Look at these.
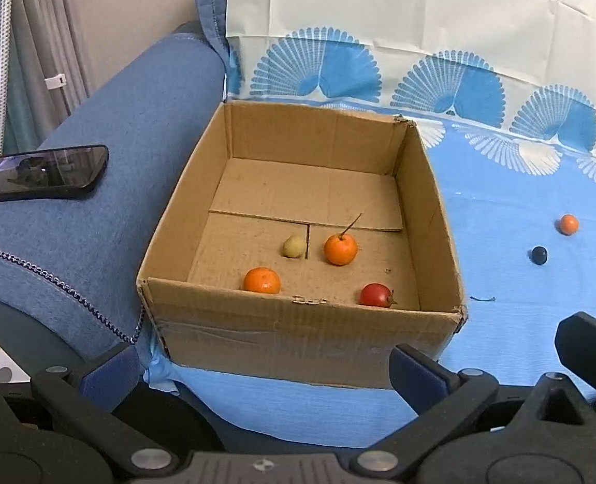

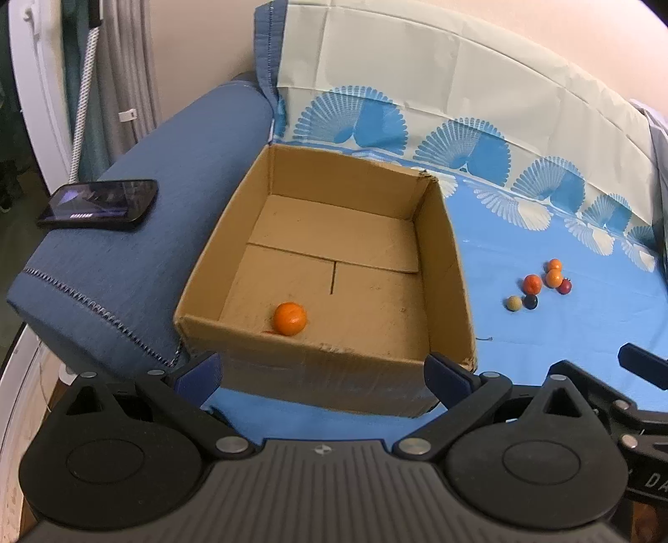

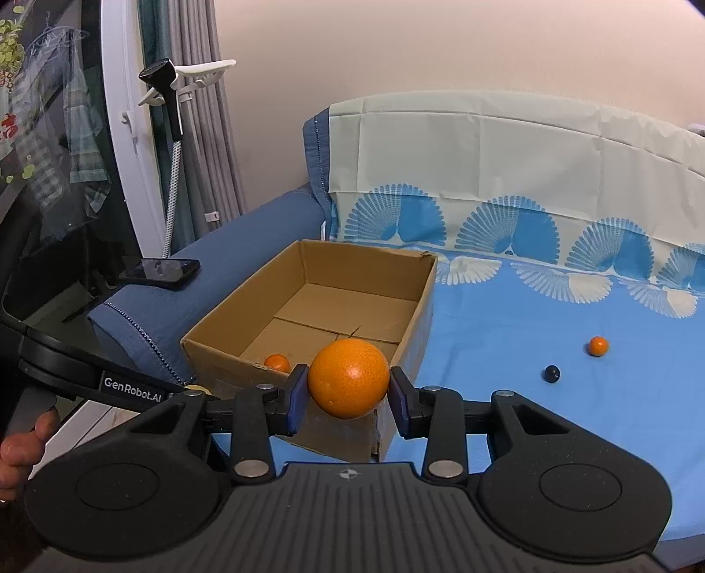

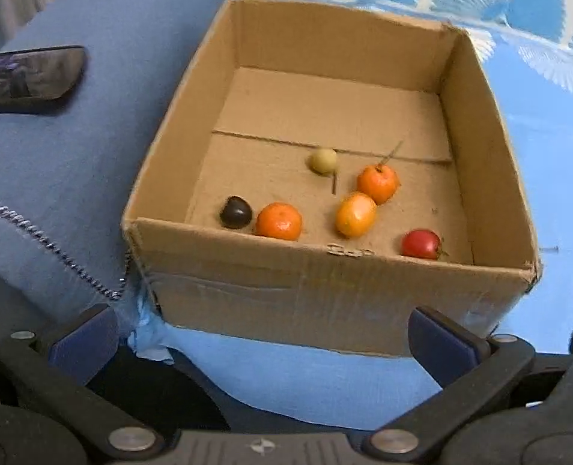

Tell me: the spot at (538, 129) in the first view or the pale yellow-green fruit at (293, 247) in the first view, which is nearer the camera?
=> The pale yellow-green fruit at (293, 247) in the first view
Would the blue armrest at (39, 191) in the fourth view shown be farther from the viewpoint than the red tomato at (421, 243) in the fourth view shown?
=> Nope
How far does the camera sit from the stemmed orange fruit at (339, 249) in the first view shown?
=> ~44.0 centimeters
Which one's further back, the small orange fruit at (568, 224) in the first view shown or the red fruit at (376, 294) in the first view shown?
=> The small orange fruit
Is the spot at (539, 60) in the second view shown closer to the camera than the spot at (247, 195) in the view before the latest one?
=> Yep
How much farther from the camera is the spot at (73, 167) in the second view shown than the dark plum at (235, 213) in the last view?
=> 13.7 centimeters
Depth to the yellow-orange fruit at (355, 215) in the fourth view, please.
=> ~38.0 centimeters
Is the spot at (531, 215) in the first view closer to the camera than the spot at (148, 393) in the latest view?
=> Nope
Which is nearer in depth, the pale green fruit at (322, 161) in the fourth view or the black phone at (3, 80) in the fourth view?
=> The black phone
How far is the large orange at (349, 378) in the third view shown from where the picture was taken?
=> ~12.4 centimeters
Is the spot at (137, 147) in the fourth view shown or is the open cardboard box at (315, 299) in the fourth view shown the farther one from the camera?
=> The spot at (137, 147) in the fourth view shown
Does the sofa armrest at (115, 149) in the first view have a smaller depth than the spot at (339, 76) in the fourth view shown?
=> Yep
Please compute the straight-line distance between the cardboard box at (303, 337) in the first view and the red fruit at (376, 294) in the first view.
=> ~11.0 centimeters
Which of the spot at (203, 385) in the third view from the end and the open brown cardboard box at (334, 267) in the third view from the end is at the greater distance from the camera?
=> The open brown cardboard box at (334, 267) in the third view from the end
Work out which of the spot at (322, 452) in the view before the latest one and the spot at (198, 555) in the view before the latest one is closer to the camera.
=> The spot at (198, 555) in the view before the latest one
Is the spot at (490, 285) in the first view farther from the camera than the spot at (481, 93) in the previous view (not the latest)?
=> Nope
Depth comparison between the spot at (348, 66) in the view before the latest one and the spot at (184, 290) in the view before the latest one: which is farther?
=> The spot at (348, 66) in the view before the latest one
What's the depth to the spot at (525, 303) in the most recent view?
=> ~38.8 centimeters
